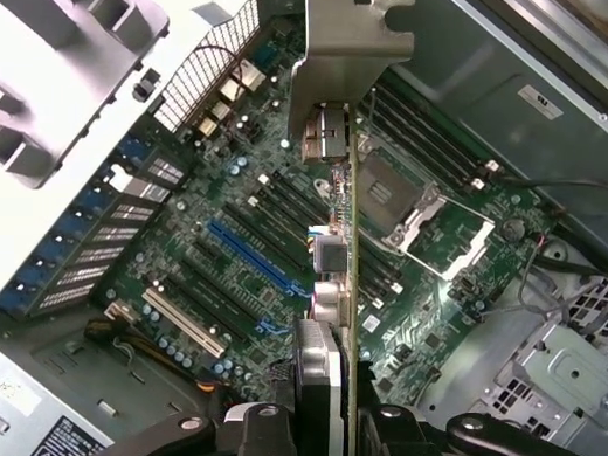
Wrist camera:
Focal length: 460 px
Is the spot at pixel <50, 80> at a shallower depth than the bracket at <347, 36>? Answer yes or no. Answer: No
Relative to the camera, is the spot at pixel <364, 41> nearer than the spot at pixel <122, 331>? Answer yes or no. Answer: Yes
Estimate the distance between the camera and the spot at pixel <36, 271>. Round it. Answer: The depth is 29 cm.
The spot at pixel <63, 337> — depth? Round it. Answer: It's 32 cm away.
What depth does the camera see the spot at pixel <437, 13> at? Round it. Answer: I'd say 30 cm.
